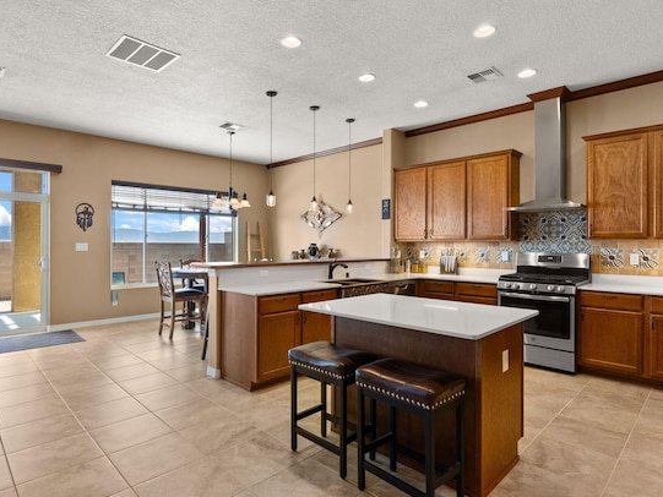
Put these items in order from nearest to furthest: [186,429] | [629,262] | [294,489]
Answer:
[294,489] → [186,429] → [629,262]

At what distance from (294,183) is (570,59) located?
17.3 feet

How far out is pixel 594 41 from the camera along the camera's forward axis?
136 inches

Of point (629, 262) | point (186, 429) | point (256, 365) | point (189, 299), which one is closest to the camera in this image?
point (186, 429)

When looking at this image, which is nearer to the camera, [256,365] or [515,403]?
[515,403]

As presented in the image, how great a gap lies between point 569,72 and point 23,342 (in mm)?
7227

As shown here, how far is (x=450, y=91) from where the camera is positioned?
459cm

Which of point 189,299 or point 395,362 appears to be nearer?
point 395,362

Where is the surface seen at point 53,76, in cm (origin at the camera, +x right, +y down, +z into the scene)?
(-285, -176, 410)

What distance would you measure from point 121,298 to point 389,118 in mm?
5133

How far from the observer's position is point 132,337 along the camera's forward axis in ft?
18.3

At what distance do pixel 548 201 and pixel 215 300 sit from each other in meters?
3.77

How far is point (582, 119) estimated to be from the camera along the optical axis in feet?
15.0

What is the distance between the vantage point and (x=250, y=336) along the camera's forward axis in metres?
3.60

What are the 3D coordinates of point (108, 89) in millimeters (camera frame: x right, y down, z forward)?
(-2490, -1770, 4472)

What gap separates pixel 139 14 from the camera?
118 inches

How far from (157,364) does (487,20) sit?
14.8 ft

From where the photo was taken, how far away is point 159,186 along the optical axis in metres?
7.08

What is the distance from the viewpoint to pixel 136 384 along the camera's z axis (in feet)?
12.3

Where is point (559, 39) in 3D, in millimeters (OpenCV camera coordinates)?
(1921, -1762, 3427)

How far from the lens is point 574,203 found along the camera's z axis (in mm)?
4333

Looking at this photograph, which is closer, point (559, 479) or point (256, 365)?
point (559, 479)

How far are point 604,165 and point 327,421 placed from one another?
12.3 feet
